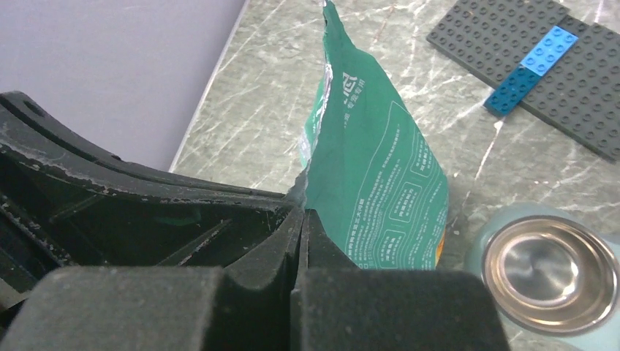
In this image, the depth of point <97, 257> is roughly 11.0 cm.
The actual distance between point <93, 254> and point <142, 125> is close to 55.3 cm.
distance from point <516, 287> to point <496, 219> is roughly 8.7 cm
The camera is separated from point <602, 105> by 38.5 cm.
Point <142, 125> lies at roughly 59.0 cm from the camera.
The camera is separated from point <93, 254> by 10.9 cm.
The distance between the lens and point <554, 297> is 37.9 cm.
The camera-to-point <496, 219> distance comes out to 41.0 cm.
